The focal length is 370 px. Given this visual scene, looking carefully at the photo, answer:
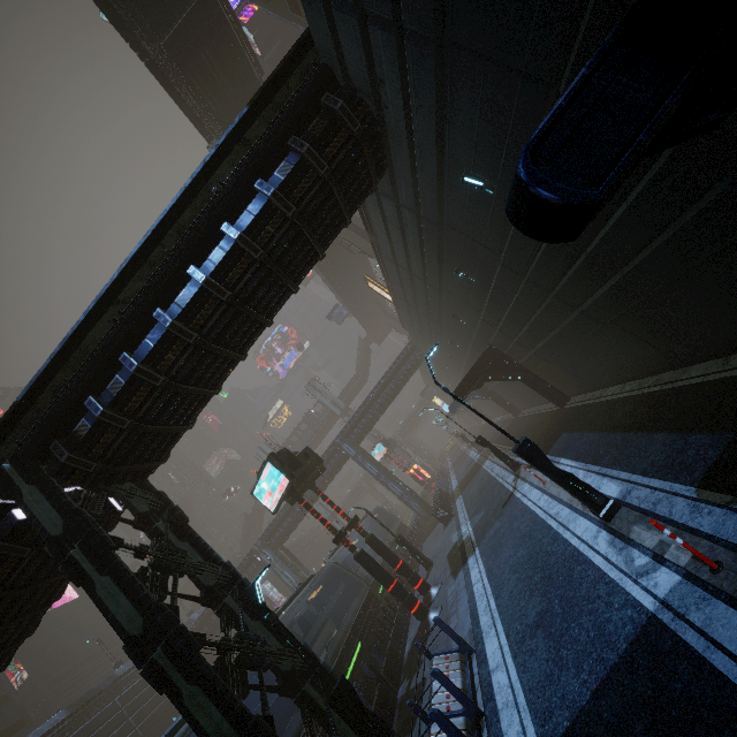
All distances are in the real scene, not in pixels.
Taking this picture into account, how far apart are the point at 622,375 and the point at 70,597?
6595 centimetres

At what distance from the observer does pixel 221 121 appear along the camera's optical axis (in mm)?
23141

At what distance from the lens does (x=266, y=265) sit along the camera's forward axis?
9539 millimetres

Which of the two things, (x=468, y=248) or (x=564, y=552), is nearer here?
(x=564, y=552)

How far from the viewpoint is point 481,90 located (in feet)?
23.2

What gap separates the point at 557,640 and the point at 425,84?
1147 cm

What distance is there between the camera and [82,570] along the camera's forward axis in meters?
8.25

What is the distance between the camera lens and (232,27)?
20.5 metres

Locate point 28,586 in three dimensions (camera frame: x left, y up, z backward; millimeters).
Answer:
(8895, -5704, -9633)

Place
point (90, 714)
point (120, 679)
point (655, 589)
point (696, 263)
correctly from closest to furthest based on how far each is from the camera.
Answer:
1. point (655, 589)
2. point (696, 263)
3. point (90, 714)
4. point (120, 679)

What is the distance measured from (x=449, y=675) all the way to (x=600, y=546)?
4.90m

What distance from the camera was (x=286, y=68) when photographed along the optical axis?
8805mm

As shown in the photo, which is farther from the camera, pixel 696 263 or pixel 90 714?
pixel 90 714

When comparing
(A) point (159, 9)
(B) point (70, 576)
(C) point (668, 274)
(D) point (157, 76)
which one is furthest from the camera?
(D) point (157, 76)

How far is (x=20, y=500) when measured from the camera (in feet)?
29.1

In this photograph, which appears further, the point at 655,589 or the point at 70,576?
the point at 70,576

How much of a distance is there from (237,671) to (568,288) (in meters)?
13.1

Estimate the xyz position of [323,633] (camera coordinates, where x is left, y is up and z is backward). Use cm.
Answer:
(335, -1955, -2714)

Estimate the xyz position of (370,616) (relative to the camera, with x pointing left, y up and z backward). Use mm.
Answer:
(-87, -12501, -18562)

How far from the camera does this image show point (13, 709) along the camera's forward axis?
36.7 m

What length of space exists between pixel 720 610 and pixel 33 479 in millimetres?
13344

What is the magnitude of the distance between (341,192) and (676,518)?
34.0 feet

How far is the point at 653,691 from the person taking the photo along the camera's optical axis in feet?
15.9
